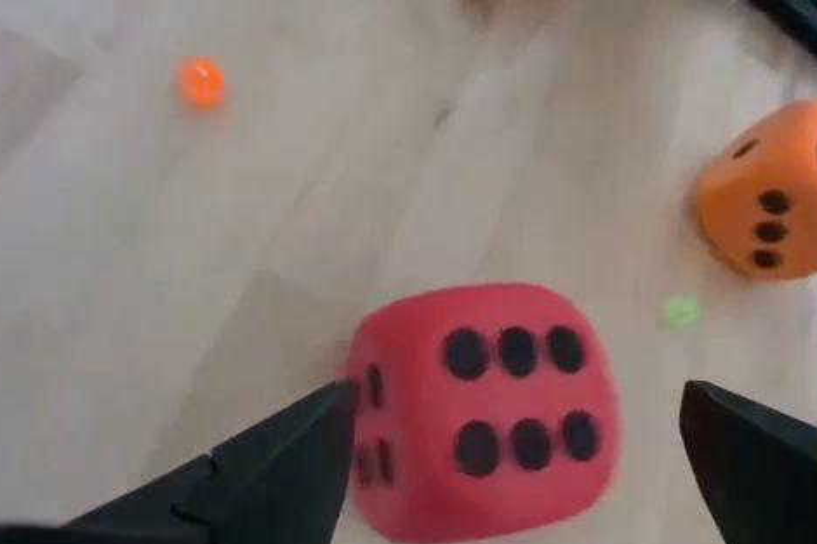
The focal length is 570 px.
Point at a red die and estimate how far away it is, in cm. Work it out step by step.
Location: (487, 398)
Edge pixels: (472, 288), (491, 534)
Size in the image = sqrt((491 - 472)^2 + (534 - 288)^2) = 247 px
Real size: about 7.5 cm
Distance from the camera = focal length * real size / size in the image = 570 * 7.5 / 247 = 17.3 cm
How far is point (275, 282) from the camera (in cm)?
23.7
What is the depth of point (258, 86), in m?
0.259
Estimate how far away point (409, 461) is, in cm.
16.4
